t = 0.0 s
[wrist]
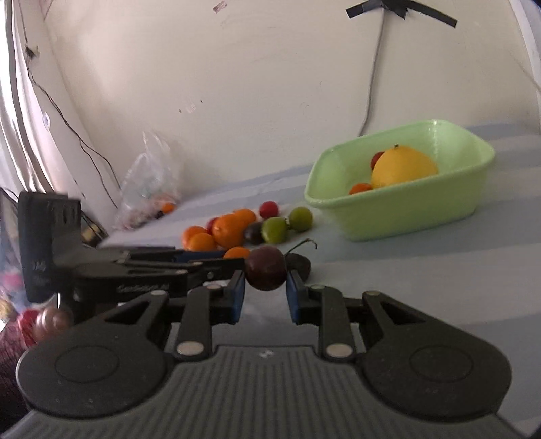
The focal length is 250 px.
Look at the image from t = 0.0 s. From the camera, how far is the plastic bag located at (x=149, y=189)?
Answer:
25.1 in or so.
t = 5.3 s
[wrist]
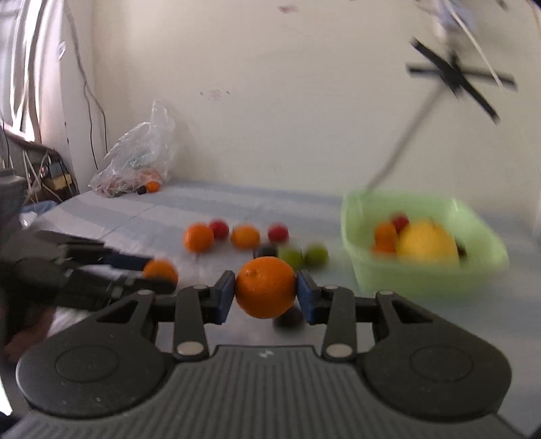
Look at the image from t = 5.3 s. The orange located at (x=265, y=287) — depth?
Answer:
4.8 in, roughly.
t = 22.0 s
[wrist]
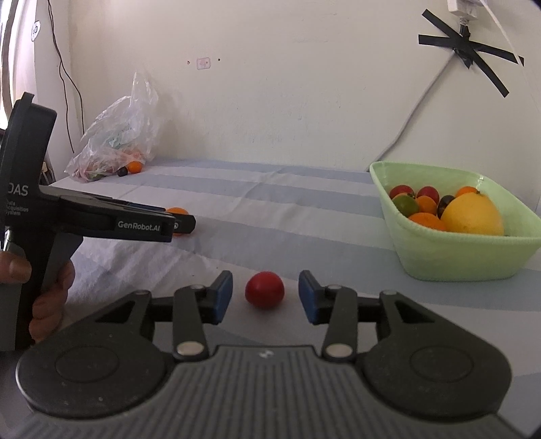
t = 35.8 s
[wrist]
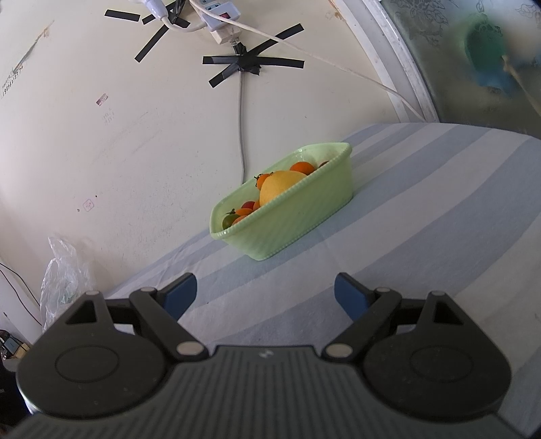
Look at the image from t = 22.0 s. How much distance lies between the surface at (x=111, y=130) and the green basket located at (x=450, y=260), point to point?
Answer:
It comes to 24.5 in.
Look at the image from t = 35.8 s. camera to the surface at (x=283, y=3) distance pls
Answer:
Its depth is about 15.3 in.
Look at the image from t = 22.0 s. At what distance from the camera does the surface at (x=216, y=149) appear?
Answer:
The camera is 20.7 in from the surface at (x=216, y=149).
